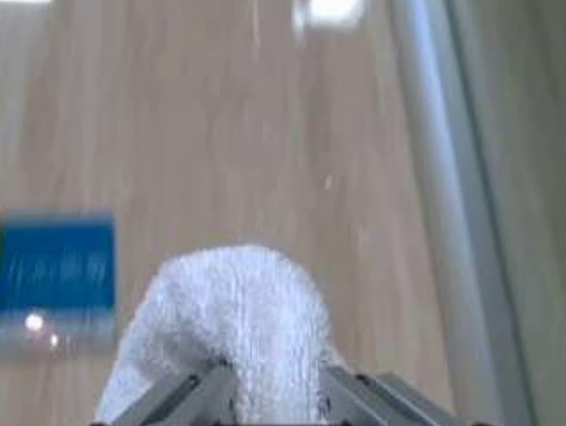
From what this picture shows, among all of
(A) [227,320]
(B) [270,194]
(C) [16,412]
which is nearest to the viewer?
(A) [227,320]

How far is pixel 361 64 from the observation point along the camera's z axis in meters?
0.461

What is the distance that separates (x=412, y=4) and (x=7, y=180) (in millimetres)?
331

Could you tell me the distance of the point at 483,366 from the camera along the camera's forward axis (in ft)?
1.357

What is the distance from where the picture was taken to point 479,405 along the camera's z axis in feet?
1.334

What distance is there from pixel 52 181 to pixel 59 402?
10.6 cm

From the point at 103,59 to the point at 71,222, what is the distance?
3.74 inches

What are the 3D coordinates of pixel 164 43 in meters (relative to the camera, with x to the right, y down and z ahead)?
(-0.088, -0.094, 0.419)

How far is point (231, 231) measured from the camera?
396mm

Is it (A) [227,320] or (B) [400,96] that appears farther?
(B) [400,96]

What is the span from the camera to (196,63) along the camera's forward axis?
42.2 centimetres

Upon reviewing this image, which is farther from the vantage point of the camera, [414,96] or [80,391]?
[414,96]

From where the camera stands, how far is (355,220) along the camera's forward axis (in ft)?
1.392

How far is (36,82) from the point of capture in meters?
0.385

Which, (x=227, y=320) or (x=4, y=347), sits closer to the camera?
(x=227, y=320)

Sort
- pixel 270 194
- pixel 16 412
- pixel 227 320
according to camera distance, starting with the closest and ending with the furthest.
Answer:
1. pixel 227 320
2. pixel 16 412
3. pixel 270 194

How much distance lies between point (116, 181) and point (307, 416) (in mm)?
247

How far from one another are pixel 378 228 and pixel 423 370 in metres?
0.079

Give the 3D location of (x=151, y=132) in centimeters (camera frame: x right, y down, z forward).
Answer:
(-9.2, -4.3, 39.9)

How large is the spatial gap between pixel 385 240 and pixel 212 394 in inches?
11.37

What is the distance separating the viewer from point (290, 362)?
0.585 ft

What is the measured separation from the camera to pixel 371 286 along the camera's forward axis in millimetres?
414

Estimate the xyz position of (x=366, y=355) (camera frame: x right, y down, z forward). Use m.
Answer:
(0.055, 0.071, 0.399)
